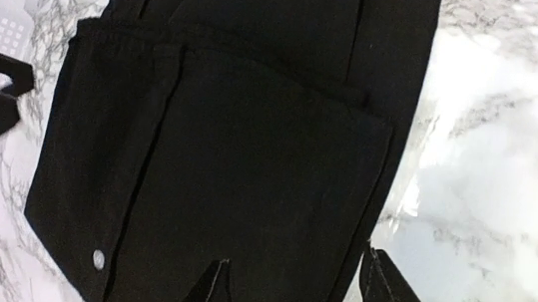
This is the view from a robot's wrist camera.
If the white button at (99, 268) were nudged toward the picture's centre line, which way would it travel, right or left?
right
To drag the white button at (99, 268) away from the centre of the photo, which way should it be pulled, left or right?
left
